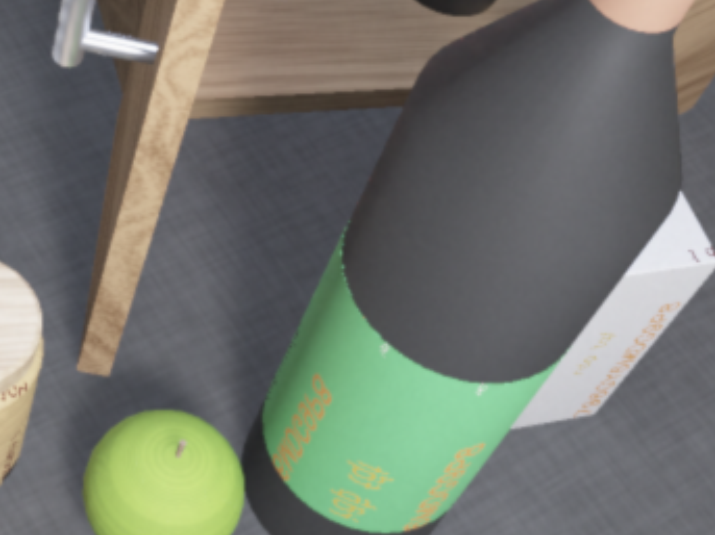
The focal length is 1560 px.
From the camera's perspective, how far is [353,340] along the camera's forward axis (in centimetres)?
53.8

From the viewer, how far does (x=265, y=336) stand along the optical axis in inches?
27.63

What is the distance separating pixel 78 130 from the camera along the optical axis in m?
0.739

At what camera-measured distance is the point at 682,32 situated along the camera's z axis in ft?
2.459

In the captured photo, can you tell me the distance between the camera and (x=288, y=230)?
2.429ft

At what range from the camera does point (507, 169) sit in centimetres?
45.7

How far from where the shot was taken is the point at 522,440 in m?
0.710

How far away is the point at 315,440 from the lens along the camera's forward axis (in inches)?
23.02
